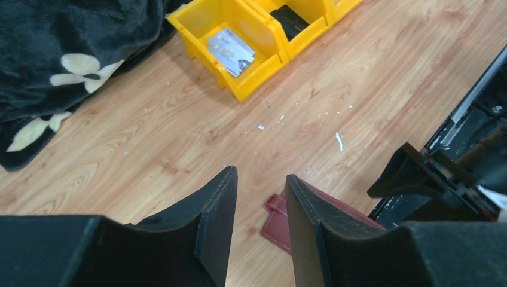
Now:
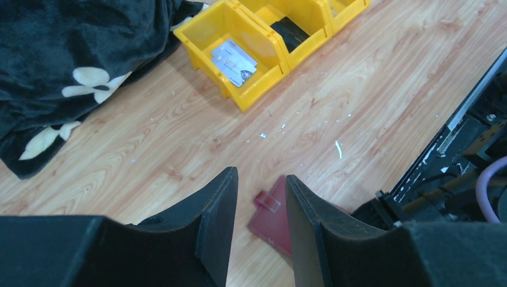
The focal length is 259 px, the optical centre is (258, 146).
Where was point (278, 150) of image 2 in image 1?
[276, 142]
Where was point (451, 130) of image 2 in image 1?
[455, 122]
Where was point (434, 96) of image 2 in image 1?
[438, 87]
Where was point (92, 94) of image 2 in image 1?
[82, 83]
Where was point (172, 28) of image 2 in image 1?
[167, 16]
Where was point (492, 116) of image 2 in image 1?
[499, 108]
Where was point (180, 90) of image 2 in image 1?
[175, 80]
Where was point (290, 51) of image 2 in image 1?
[289, 39]
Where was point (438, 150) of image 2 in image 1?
[442, 143]
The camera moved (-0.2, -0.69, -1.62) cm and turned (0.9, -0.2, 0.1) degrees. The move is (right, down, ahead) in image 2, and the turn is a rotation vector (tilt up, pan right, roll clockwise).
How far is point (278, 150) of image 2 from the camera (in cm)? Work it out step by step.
Match in image 1: (276, 142)
Lens distortion: small
Without the rotation = (276, 142) rotated by (-0.9, 0.2, -0.1) degrees = (277, 146)
Shift in y = 146 - 150 = -4 px, too small to triangulate
Depth: about 45.6 cm
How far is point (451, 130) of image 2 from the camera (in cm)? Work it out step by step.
Match in image 1: (455, 122)
Lens distortion: small
Without the rotation = (455, 122) rotated by (-0.9, 0.2, -0.1) degrees = (456, 126)
Shift in x = 456 - 451 = 5 px, too small to triangulate
Depth: about 46.9 cm
